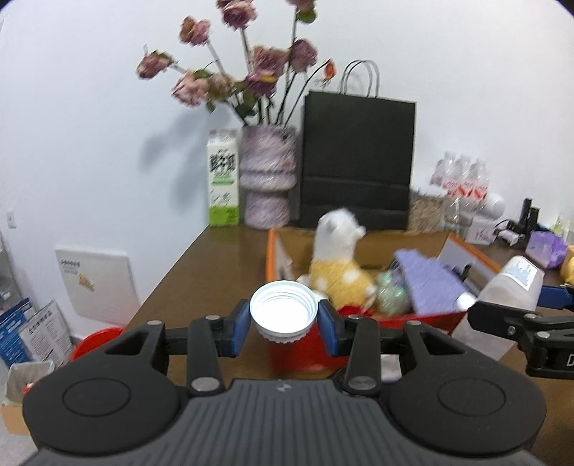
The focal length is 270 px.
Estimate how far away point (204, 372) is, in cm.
6.4
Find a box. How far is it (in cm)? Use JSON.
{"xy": [290, 246], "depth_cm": 43.6}
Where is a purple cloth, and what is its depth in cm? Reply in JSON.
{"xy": [435, 288], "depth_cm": 29.3}
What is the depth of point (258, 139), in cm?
55.0
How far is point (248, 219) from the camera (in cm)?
64.7
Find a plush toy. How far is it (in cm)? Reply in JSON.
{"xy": [335, 274], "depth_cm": 32.8}
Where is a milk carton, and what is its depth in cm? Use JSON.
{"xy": [222, 143], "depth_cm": 58.4}
